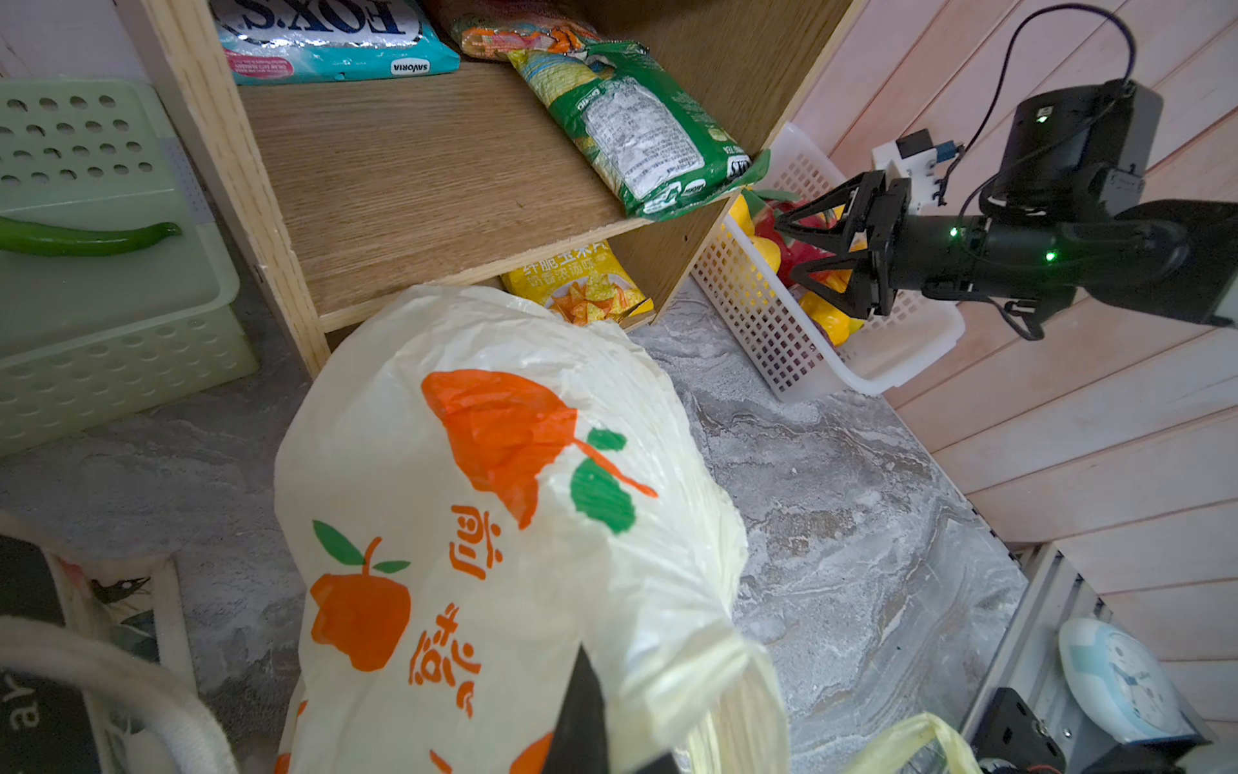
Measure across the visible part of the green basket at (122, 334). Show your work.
Real size ≈ 22.9 cm
Edge pixels: (128, 81), (128, 413)
Size in the image = 413 - 81 = 332 px
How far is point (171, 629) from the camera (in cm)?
24.9
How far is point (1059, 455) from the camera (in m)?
0.50
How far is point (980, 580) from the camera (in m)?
0.47
